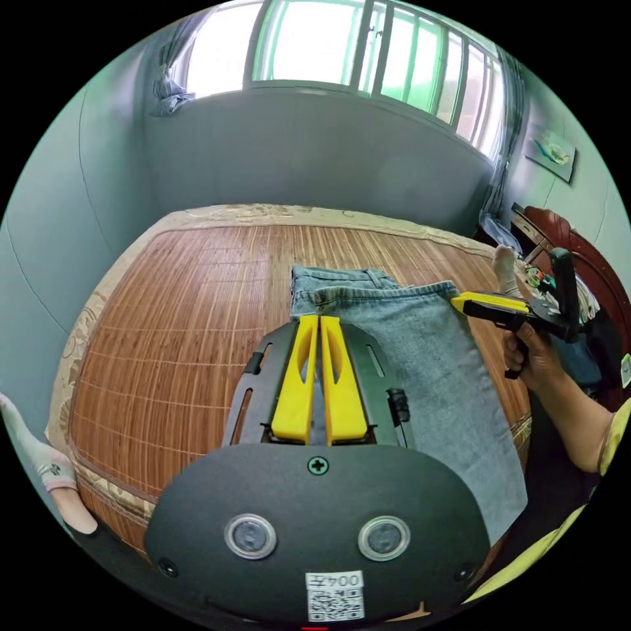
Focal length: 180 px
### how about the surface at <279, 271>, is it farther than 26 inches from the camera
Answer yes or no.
no

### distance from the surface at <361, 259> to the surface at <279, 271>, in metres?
approximately 0.206 metres

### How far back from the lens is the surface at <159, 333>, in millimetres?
approximately 251 millimetres

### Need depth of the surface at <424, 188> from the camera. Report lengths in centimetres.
approximately 101.0 centimetres

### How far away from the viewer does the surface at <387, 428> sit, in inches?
approximately 2.4 inches

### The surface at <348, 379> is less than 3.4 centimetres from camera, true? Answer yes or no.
no

